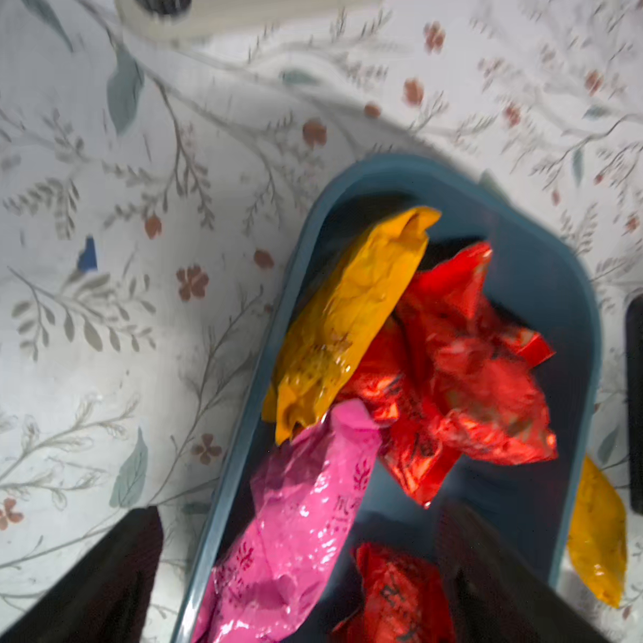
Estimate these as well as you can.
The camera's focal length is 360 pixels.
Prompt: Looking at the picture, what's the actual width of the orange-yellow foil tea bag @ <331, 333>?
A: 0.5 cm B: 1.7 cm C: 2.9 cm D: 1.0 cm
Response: C

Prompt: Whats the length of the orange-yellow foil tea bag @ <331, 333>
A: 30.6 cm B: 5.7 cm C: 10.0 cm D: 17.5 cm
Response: C

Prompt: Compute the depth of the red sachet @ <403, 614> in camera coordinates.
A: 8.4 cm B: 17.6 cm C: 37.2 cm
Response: B

